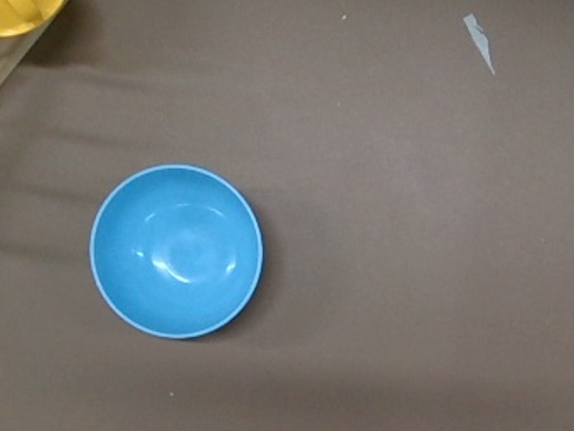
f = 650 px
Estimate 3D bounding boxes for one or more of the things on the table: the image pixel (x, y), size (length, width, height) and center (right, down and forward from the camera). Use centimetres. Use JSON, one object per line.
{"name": "blue bowl", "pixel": [175, 251], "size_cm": [13.3, 13.0, 4.3], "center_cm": [-8.6, 3.0, 55.2]}

